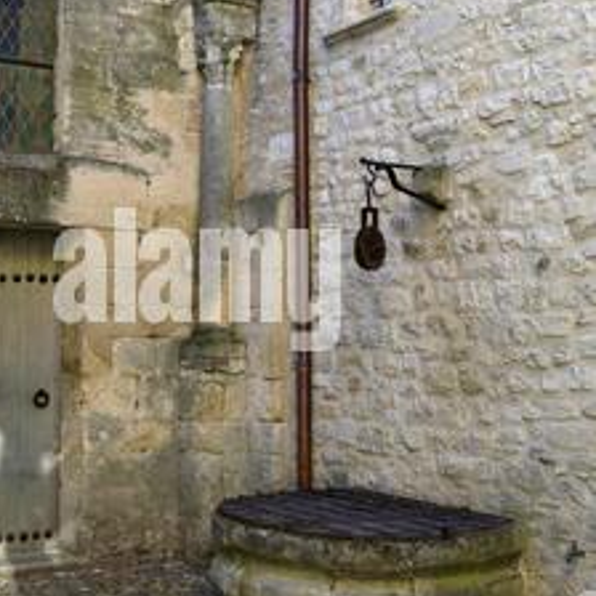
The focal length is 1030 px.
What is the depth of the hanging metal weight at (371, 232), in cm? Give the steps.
Endpoints: (370, 202), (369, 272)
Physical span ≈ 35.0 cm
Span in the image = √((370 − 369)² + (272 − 202)²) = 70 px
Distance = focal length × physical span ÷ span in the image = 1030 × 35.0 ÷ 70 = 515.0 cm
